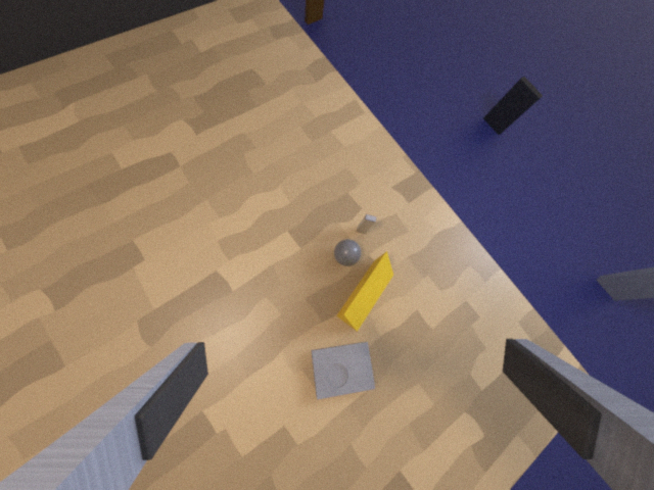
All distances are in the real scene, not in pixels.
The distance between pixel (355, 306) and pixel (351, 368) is 9 cm.
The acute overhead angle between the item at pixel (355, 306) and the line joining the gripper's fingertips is 53°.
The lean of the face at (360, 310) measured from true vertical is 32°.
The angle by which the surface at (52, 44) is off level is 90°.
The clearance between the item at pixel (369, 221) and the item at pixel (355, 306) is 5 cm.
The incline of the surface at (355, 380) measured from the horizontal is 0°.
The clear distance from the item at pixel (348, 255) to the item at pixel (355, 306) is 2 cm.
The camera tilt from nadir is 17°.
